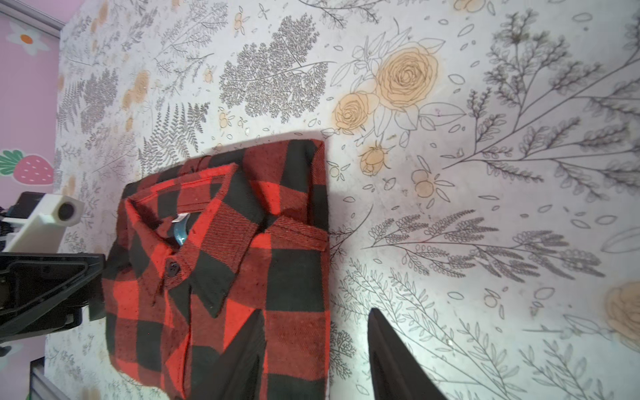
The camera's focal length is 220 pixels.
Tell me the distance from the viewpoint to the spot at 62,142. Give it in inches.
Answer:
Depth: 18.9 in.
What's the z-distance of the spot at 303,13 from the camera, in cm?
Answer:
Approximately 19.4 cm.
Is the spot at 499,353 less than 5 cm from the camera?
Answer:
no
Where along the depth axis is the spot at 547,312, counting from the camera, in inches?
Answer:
4.5 in, roughly.
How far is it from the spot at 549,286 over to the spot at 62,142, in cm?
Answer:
About 77.2 cm, straight-line.
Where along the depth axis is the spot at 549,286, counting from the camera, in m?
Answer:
Roughly 0.113 m from the viewpoint.
